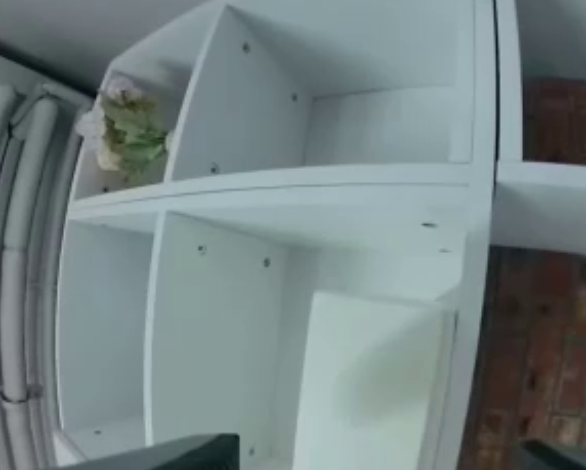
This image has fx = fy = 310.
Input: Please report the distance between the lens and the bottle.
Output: Not in frame
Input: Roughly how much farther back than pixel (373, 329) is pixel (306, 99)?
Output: Roughly 46.3 cm
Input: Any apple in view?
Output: No
